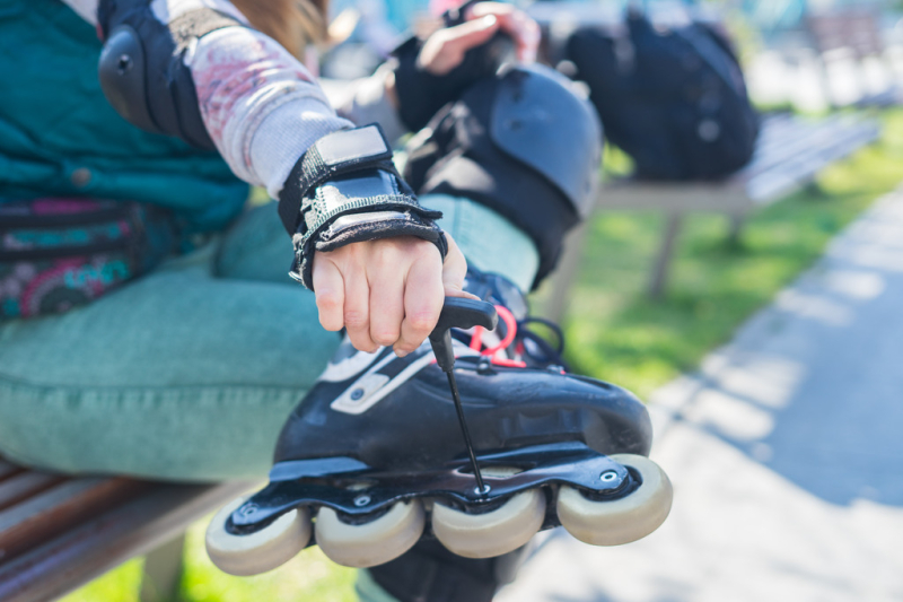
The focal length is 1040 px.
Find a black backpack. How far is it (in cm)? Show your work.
Pixel: (667, 97)
Edge pixels: (577, 29), (748, 160)
Apparent size = √((748 - 577)² + (160 - 29)²) = 215 px
True size ≈ 34.3 cm
Distance from the camera = focal length · true size / apparent size = 1040 · 34.3 / 215 = 165.9 cm
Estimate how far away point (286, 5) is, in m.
0.917
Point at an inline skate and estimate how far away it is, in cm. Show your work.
Pixel: (440, 471)
Edge pixels: (213, 518), (647, 420)
Apparent size = √((647 - 213)² + (518 - 420)²) = 445 px
True size ≈ 29.6 cm
Distance from the camera = focal length · true size / apparent size = 1040 · 29.6 / 445 = 69.2 cm
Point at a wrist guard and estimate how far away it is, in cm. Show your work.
Pixel: (349, 199)
Edge pixels: (279, 210), (410, 190)
Apparent size = √((410 - 279)² + (210 - 190)²) = 133 px
True size ≈ 8.3 cm
Distance from the camera = focal length · true size / apparent size = 1040 · 8.3 / 133 = 64.9 cm
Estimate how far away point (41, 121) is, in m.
0.865
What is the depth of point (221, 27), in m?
0.725
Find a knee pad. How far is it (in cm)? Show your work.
Pixel: (516, 154)
Edge pixels: (430, 124), (595, 181)
Apparent size = √((595 - 430)² + (181 - 124)²) = 175 px
True size ≈ 14.6 cm
Distance from the camera = focal length · true size / apparent size = 1040 · 14.6 / 175 = 86.8 cm
